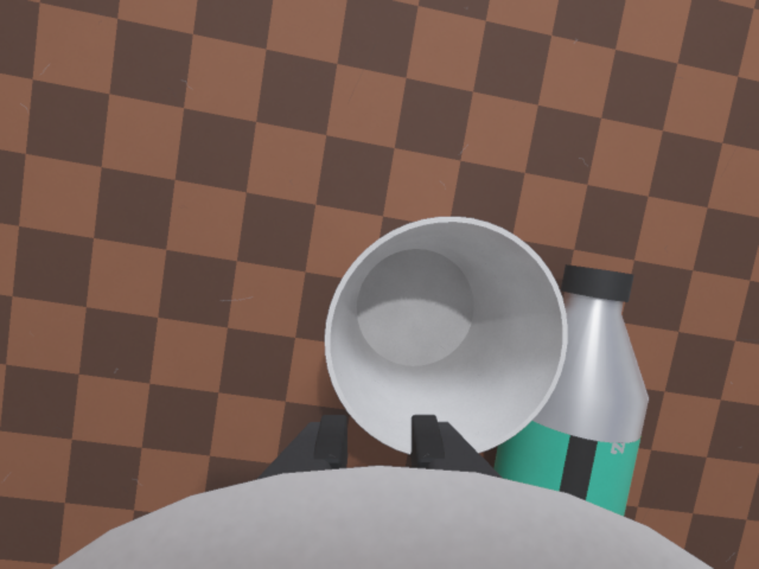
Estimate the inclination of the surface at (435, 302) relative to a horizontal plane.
0 degrees

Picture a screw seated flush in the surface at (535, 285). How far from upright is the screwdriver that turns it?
82 degrees

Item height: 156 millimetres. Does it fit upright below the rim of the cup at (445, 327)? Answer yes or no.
No

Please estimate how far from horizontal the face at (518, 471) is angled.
64 degrees

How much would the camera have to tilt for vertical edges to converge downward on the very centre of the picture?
7 degrees

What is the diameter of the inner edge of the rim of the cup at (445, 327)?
86 millimetres

